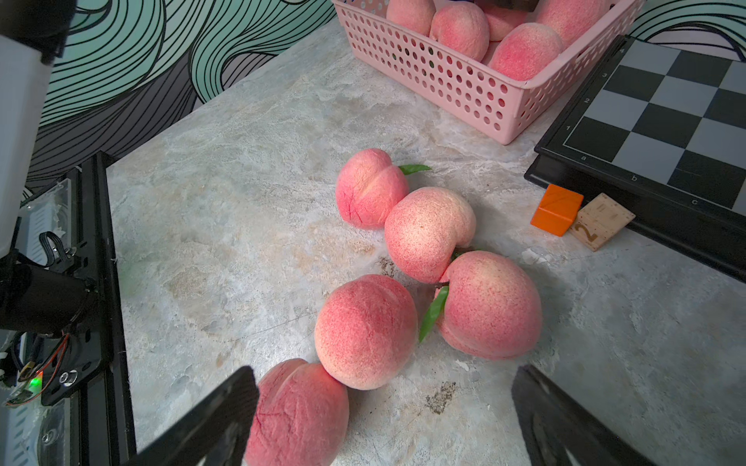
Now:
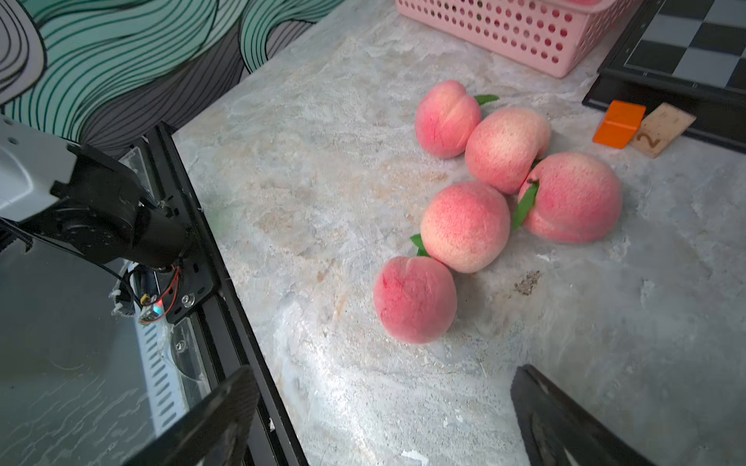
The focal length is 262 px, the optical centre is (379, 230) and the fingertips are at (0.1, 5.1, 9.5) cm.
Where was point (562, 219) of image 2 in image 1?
[469, 340]
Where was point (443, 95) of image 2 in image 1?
[359, 168]
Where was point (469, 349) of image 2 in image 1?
out of view
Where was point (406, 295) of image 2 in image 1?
[261, 439]
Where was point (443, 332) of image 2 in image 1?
out of view
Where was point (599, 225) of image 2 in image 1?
[511, 351]
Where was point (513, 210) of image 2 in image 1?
[422, 314]
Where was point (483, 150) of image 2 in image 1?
[395, 239]
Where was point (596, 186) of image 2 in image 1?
[503, 311]
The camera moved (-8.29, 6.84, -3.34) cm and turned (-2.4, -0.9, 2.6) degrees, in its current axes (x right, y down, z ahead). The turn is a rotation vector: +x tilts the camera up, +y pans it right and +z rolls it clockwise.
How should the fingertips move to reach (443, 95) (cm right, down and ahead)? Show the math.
Match in image 1: (359, 168)
Lens distortion: small
Corrected for the turn = (359, 168) rotated by (2.4, 0.9, -2.6) degrees = (360, 157)
Parallax in x = 360 - 443 = -83 px
Pixels from centre = 360 - 379 = -19 px
Depth = (focal length × move right - pixels from centre × move ahead) / parallax = (262 × (-8.29) - (-19) × (-3.34)) / (-83) = (-2171.98 - 63.46) / (-83) = -2235.44 / (-83) = 26.9 cm
Right of the camera ≈ 6.5 cm
Down from the camera ≈ -13.0 cm
Offset = (right, down, depth) - fingertips = (6.5, -13.0, 26.9) - (0.1, 5.1, 9.5) = (6.4, -18.1, 17.4) cm
If I closed now, would that point be between the fingertips? no
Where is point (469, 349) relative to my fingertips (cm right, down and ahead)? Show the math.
Match in image 1: out of view, so can't triangulate
Estimated depth ≈ 24.0 cm
Right of the camera ≈ 8.2 cm
Down from the camera ≈ 10.1 cm
Offset = (right, down, depth) - fingertips = (8.2, 10.1, 24.0) - (0.1, 5.1, 9.5) = (8.1, 5.0, 14.5) cm
If I closed now, would that point be between the fingertips? no
